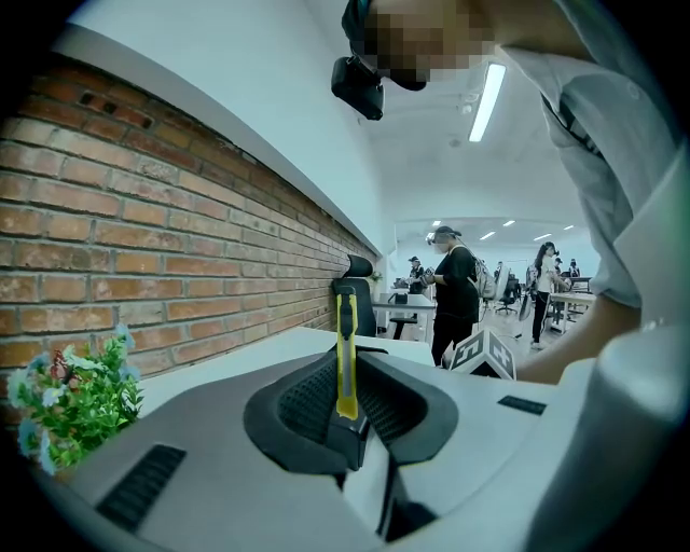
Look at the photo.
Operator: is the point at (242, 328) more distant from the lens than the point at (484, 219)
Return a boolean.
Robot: False
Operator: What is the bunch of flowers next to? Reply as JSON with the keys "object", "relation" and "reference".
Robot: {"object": "bunch of flowers", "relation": "next to", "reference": "brick wall"}
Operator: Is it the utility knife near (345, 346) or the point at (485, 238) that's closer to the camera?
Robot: The utility knife near (345, 346) sits closer.
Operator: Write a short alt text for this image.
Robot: Gripper-camera view of a bright indoor workspace
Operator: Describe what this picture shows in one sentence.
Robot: A fisheye view from a gripper shows a yellow and grey utility knife upright at the gripper's jaws, with a brick wall and flowers on the left, a person leaning in close on the right, and other people standing in a bright room behind.
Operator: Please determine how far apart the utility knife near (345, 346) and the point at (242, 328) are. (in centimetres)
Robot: Around 57 centimetres.
